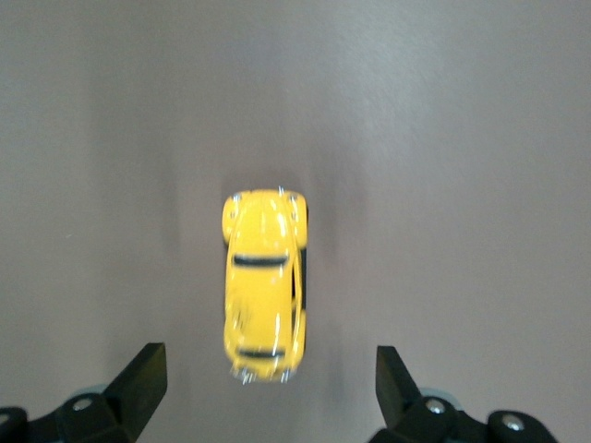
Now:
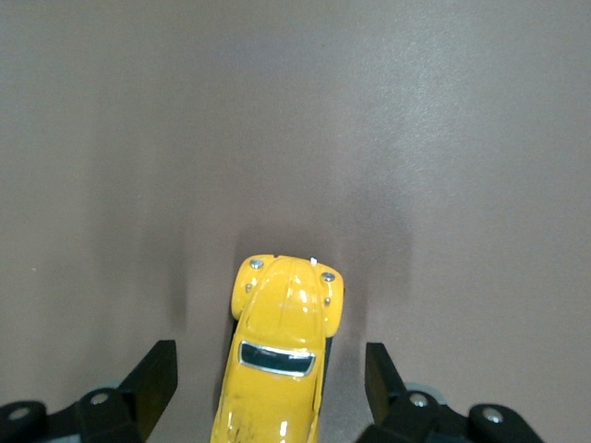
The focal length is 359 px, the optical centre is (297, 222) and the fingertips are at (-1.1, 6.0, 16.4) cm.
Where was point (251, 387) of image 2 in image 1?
[244, 282]
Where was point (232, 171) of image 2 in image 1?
[209, 132]
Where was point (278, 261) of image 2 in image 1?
[253, 194]
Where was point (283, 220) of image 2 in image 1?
[254, 164]
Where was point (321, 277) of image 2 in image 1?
[288, 199]
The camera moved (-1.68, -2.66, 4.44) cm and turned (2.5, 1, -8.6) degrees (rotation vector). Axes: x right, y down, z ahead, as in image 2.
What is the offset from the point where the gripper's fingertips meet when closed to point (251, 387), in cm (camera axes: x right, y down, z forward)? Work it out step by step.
Same point in image 1: (244, 282)
Lens distortion: small
With the camera's turn undone = (244, 282) rotated by (-2.5, -1, 8.6) degrees = (228, 289)
Shift in y = 289 - 387 = -98 px
Pixels from centre = 289 - 222 = 67 px
Depth = (focal length · move down - pixels from centre · move ahead) / shift = (359 · (-2.66) - 67 · 4.44) / (-98) = (-954.94 - 297.48) / (-98) = -1252.42 / (-98) = 12.8 cm
Right of the camera = (x - centre x) · depth / focal length = (251 - 297) · 12.8 / 359 = -1.6 cm
Down from the camera = (y - centre y) · depth / focal length = (387 - 222) · 12.8 / 359 = 5.9 cm
Offset = (right, down, depth) - fingertips = (-1.6, 5.9, 12.8) - (-1.1, 6.0, 16.4) = (-0.5, -0.1, -3.6) cm
Between the fingers? maybe
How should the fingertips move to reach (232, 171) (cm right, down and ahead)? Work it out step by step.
Same point in image 1: (209, 132)
Lens distortion: small
With the camera's turn undone = (209, 132) rotated by (-2.5, -1, 8.6) degrees = (217, 136)
Shift in y = 136 - 171 = -35 px
Pixels from centre = 136 - 222 = -86 px
Depth = (focal length · move down - pixels from centre · move ahead) / shift = (359 · (-2.66) - (-86) · 4.44) / (-35) = (-954.94 - (-381.84)) / (-35) = -573.1 / (-35) = 16.4 cm
Right of the camera = (x - centre x) · depth / focal length = (232 - 297) · 16.4 / 359 = -3.0 cm
Down from the camera = (y - centre y) · depth / focal length = (171 - 222) · 16.4 / 359 = -2.3 cm
Offset = (right, down, depth) - fingertips = (-3.0, -2.3, 16.4) - (-1.1, 6.0, 16.4) = (-1.9, -8.3, 0.0) cm
Between the fingers? no
